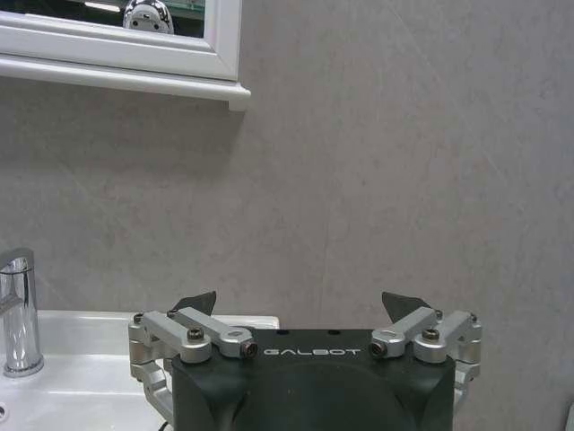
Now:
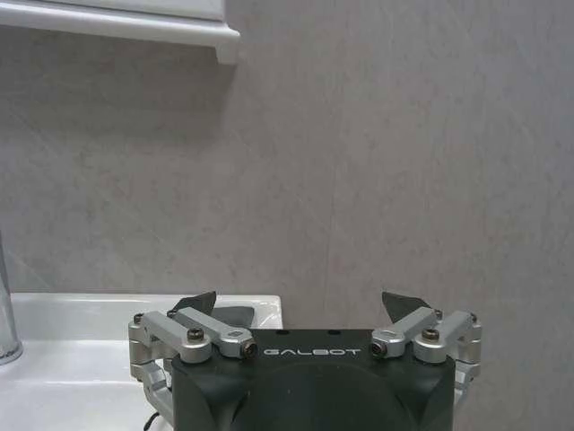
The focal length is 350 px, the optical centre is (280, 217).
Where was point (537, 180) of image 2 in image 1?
[510, 215]
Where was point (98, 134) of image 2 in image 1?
[121, 169]
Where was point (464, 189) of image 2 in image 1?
[445, 222]
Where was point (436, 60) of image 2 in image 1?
[419, 110]
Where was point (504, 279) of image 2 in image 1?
[482, 304]
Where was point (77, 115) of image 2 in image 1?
[103, 153]
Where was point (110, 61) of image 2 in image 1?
[135, 107]
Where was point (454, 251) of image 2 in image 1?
[436, 278]
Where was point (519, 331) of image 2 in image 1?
[497, 353]
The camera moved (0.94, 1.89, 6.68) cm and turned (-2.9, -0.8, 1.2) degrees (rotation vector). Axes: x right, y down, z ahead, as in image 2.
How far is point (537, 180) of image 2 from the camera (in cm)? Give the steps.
Same point in image 1: (510, 215)
Lens distortion: too large to triangulate
Depth ≈ 62.6 cm
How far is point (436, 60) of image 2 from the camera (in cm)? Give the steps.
Same point in image 1: (419, 110)
Lens distortion: small
Without the rotation = (419, 110) rotated by (2.9, 0.8, -1.2) degrees = (425, 87)
Parallax in y = 87 − 60 = 27 px
Pixels from centre = 87 − 217 = -130 px
Depth = (focal length × move down − pixels from centre × move ahead) ÷ parallax = (350 × 1.89 − (-130) × 6.68) ÷ 27 = (661.5 − (-868.4)) ÷ 27 = 1529.9 ÷ 27 = 56.7 cm
